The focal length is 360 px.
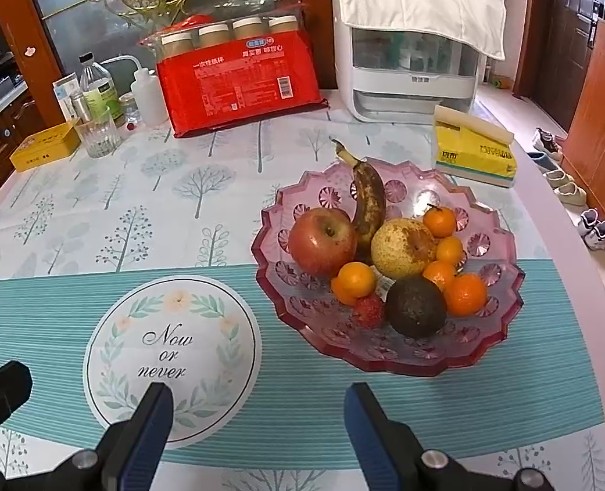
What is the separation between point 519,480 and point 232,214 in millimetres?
447

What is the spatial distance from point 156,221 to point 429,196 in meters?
0.366

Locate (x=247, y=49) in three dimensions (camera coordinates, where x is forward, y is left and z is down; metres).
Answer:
(0.565, 0.086, -0.357)

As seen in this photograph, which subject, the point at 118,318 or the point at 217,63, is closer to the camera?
the point at 118,318

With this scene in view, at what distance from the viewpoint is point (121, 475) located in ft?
0.188

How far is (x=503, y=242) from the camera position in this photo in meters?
0.343

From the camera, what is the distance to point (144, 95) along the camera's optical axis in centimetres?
63.5

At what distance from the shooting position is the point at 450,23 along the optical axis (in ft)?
1.478

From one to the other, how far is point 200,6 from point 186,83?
24.2 cm

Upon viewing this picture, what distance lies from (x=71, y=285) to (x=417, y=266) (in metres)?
0.429

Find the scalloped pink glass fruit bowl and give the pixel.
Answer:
(478, 350)

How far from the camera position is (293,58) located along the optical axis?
0.596 m

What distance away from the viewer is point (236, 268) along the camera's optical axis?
40.9 cm

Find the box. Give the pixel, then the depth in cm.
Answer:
(475, 152), 48.2 cm

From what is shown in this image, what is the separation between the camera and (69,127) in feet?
2.143

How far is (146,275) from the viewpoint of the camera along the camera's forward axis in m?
0.408

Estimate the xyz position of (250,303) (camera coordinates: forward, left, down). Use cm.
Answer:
(37.5, 5.6, 6.3)

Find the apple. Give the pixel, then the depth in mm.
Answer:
[322, 239], 322 mm

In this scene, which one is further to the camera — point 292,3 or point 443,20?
point 292,3

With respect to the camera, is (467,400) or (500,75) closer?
(467,400)

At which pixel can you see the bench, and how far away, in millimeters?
(548, 419), 268 millimeters
